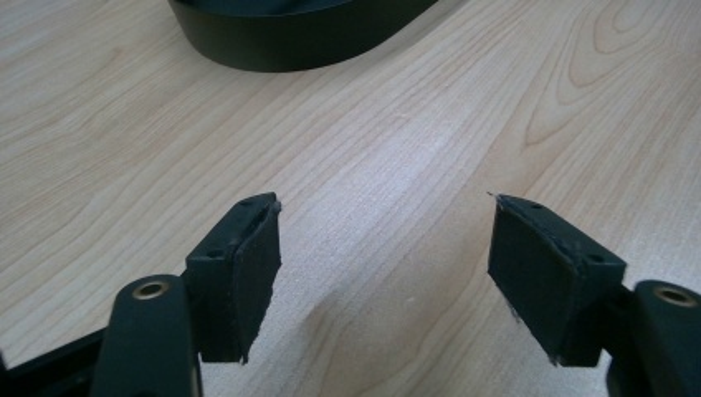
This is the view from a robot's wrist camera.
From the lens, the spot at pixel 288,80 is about 186 millimetres away.
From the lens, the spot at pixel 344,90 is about 178 millimetres away.
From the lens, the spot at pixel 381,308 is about 119 millimetres away.
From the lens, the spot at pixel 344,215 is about 140 millimetres away.
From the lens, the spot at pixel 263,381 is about 110 millimetres away.
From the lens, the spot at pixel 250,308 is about 80 millimetres away.
